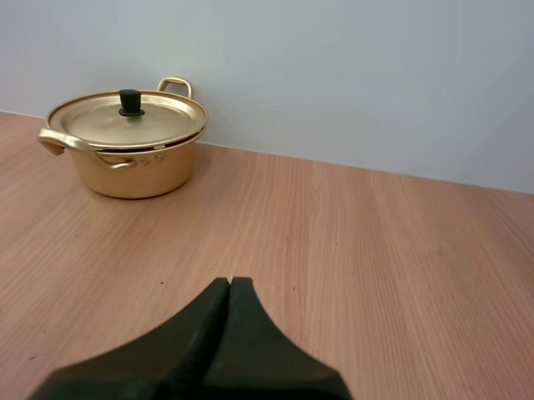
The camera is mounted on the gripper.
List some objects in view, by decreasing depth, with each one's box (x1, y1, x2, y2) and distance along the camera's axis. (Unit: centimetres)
1. gold pot lid: [47, 89, 207, 151], 35.0 cm
2. gold metal pot: [38, 78, 208, 198], 30.7 cm

